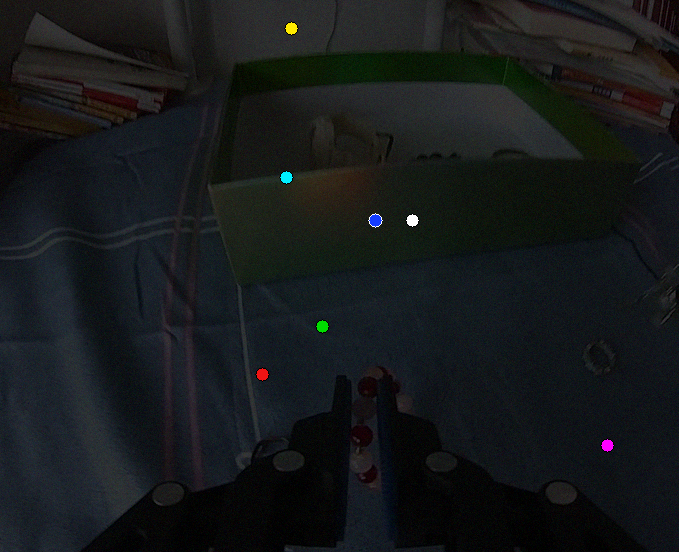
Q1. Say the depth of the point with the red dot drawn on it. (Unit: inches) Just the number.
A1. 8

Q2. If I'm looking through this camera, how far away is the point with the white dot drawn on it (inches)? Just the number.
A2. 8

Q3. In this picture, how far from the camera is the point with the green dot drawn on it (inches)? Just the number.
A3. 8

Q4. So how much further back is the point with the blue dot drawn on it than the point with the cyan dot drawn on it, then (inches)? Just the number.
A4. 1

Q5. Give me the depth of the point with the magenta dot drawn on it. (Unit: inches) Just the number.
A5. 6

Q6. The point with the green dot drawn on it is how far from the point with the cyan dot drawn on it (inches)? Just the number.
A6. 3

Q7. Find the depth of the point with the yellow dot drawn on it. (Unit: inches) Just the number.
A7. 19

